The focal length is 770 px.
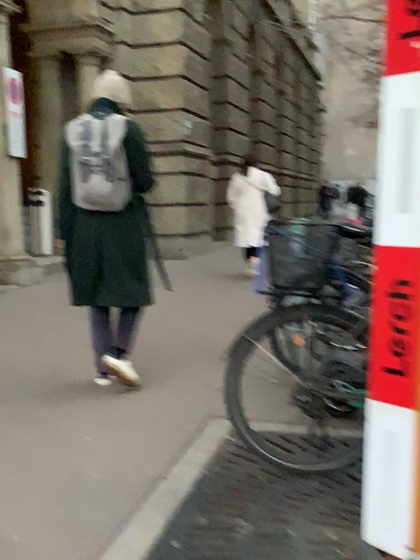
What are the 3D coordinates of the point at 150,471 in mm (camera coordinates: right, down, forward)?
(-252, 804, 3176)

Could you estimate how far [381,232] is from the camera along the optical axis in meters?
2.44

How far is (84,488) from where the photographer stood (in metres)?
2.96

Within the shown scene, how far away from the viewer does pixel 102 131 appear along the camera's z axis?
166 inches

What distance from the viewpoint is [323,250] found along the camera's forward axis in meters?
3.09

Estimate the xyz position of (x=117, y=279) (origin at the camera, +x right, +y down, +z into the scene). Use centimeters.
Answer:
(-53, 0, 434)

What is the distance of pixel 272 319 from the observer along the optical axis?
3212 millimetres

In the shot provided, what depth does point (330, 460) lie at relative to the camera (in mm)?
3363

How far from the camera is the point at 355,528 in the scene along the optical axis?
8.72ft

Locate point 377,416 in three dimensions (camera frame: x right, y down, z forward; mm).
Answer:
(531, 435, 2452)

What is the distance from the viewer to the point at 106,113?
4.33m

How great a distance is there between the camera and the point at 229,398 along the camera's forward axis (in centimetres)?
316
